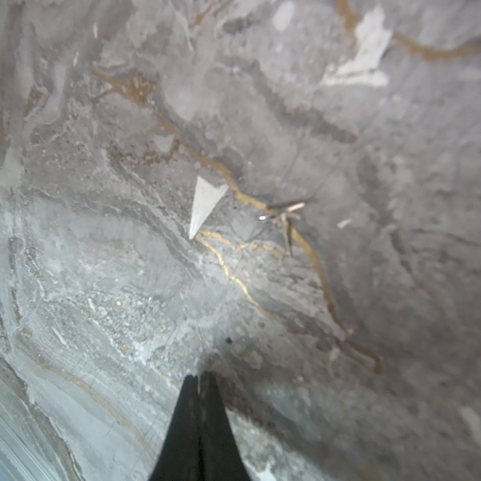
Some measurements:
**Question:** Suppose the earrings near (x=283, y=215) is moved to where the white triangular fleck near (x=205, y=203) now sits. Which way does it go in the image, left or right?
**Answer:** left

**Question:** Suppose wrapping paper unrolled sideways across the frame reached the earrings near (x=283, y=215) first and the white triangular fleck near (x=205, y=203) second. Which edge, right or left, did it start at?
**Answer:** right

